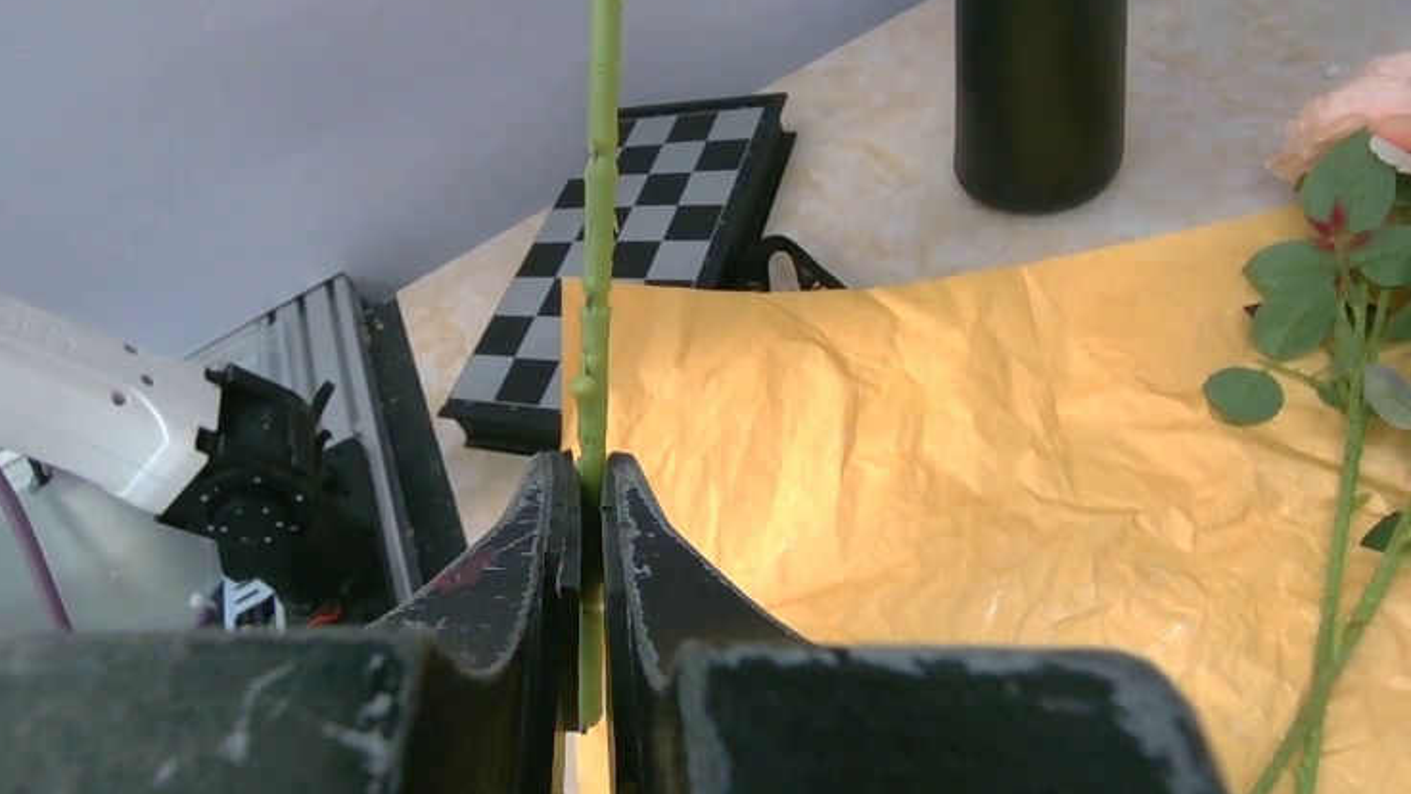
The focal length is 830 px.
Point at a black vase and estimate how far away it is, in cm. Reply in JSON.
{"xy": [1040, 112], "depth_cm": 46.6}
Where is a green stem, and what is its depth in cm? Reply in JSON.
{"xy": [1310, 716], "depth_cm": 30.8}
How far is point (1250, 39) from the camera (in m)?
0.55
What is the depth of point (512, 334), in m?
0.56
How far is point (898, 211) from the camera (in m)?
0.56
